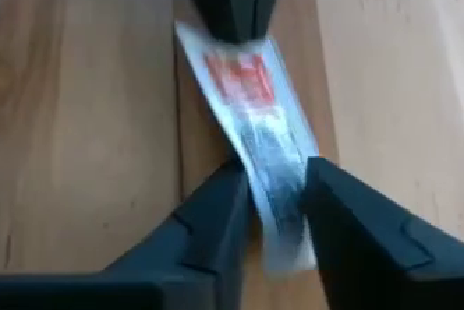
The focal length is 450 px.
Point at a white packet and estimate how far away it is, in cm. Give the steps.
Position in the image: (240, 70)
Edge pixels: (230, 44), (313, 265)
Size in the image = √((313 - 230)² + (265 - 44)²) = 236 px
Real size ≈ 4.6 cm
Distance from the camera = focal length × real size / size in the image = 450 × 4.6 / 236 = 8.8 cm
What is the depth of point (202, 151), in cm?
8.3
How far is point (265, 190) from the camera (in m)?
0.085
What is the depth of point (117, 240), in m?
0.074
